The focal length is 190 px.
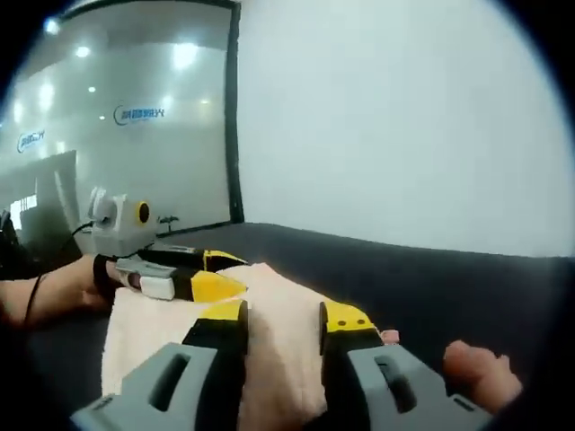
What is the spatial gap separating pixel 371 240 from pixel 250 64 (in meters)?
0.890

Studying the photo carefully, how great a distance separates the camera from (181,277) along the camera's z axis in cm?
13.9

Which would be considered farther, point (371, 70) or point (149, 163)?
point (149, 163)

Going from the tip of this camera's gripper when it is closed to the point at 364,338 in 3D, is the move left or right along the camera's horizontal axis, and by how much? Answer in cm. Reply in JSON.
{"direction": "right", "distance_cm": 2.1}

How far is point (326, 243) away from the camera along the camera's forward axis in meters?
0.429

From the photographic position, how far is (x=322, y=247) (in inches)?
15.85

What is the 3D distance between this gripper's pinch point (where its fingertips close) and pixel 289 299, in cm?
1.7

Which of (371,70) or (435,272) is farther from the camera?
(371,70)

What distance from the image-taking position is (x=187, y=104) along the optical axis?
676 millimetres

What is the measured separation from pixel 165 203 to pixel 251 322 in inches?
29.27

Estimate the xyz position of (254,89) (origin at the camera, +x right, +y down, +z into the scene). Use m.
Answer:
(-0.133, -0.534, 0.670)

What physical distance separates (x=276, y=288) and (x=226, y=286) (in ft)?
0.142

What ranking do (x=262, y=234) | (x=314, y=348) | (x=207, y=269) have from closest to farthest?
(x=314, y=348)
(x=207, y=269)
(x=262, y=234)

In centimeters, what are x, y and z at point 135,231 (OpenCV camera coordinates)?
(-15.8, 1.7, 15.3)

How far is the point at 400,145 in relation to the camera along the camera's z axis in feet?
1.074

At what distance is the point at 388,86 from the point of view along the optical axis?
0.305 m

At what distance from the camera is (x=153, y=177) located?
2.050ft

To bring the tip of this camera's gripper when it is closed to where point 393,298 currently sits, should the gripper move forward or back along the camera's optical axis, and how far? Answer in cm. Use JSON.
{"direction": "forward", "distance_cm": 4.9}

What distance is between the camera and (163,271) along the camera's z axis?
14.1 cm

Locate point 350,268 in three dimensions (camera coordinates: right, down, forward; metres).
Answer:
(0.102, 0.085, 0.281)

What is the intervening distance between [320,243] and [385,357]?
38.9 centimetres

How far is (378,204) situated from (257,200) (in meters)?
0.482

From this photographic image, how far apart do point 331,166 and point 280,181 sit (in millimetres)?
211

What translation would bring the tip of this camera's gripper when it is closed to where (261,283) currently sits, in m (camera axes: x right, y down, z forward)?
(-0.034, 0.008, 0.041)

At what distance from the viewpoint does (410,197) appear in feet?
1.098

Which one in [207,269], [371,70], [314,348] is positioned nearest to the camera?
[314,348]
